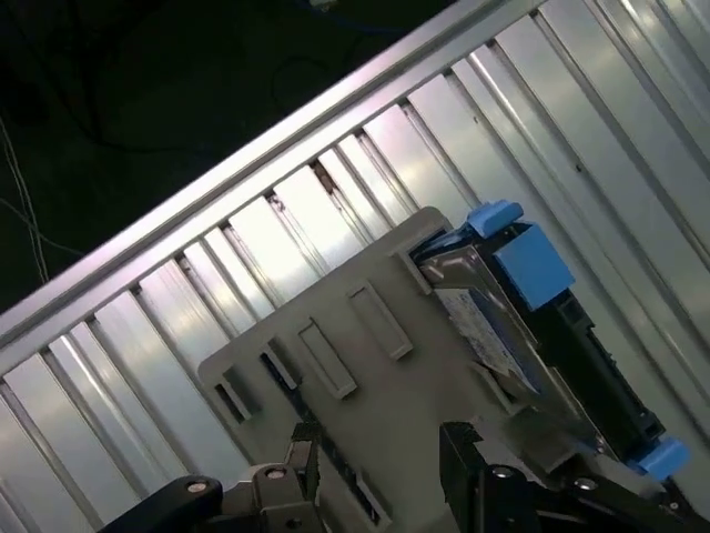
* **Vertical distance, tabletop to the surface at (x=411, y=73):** 0.0 cm
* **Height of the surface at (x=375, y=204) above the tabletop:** 0.0 cm
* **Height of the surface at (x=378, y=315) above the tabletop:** 1.6 cm
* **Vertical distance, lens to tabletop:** 32.1 cm
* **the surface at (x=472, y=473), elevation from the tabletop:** 20.8 cm
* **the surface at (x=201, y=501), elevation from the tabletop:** 21.7 cm
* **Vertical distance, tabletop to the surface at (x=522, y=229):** 15.3 cm
